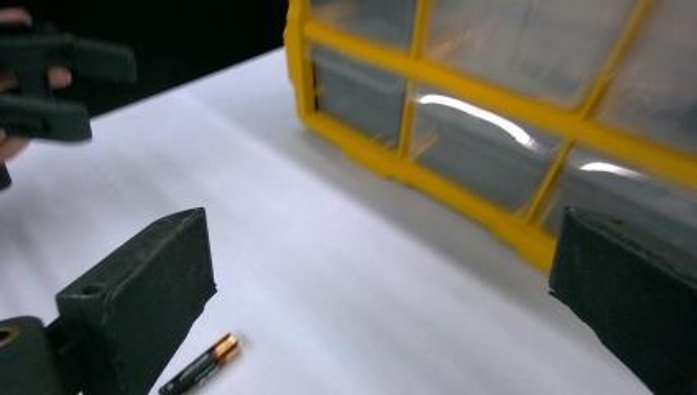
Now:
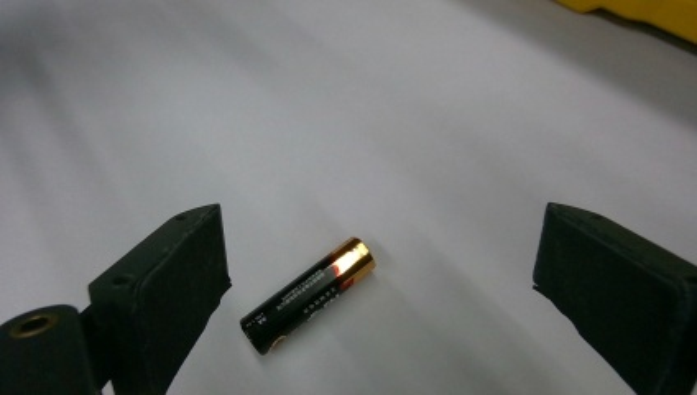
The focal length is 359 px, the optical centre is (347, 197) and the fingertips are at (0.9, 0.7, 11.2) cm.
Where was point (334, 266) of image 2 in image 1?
[215, 351]
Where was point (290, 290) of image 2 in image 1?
[188, 368]
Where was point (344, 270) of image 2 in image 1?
[220, 353]
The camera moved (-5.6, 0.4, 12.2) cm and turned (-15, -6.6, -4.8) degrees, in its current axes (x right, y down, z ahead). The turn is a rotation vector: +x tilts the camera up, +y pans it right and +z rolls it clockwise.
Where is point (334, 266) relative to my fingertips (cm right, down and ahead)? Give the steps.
Match in image 1: (215, 351)
Lens distortion: small
Corrected for the turn = (215, 351) rotated by (15, 6.6, 4.8) degrees = (260, 237)
Shift in x = 260 - 334 = -74 px
Pixels from centre = 260 - 347 = -87 px
Depth = (focal length * move right - pixels from centre * move ahead) / shift = (359 * (-5.6) - (-87) * 12.2) / (-74) = (-2010.4 - (-1061.4)) / (-74) = -949 / (-74) = 12.8 cm
Right of the camera = (x - centre x) * depth / focal length = (334 - 347) * 12.8 / 359 = -0.5 cm
Down from the camera = (y - centre y) * depth / focal length = (266 - 197) * 12.8 / 359 = 2.5 cm
Offset = (right, down, depth) - fingertips = (-0.5, 2.5, 12.8) - (0.9, 0.7, 11.2) = (-1.4, 1.8, 1.6) cm
Between the fingers? no
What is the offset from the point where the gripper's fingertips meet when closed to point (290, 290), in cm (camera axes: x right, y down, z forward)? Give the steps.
Match in image 1: (188, 368)
Lens distortion: small
Corrected for the turn = (188, 368) rotated by (15, 6.6, 4.8) degrees = (237, 249)
Shift in x = 237 - 290 = -53 px
Pixels from centre = 237 - 347 = -110 px
Depth = (focal length * move right - pixels from centre * move ahead) / shift = (359 * (-5.6) - (-110) * 12.2) / (-53) = (-2010.4 - (-1342)) / (-53) = -668.4 / (-53) = 12.6 cm
Right of the camera = (x - centre x) * depth / focal length = (290 - 347) * 12.6 / 359 = -2.0 cm
Down from the camera = (y - centre y) * depth / focal length = (290 - 197) * 12.6 / 359 = 3.3 cm
Offset = (right, down, depth) - fingertips = (-2.0, 3.3, 12.6) - (0.9, 0.7, 11.2) = (-2.9, 2.6, 1.4) cm
Between the fingers? no
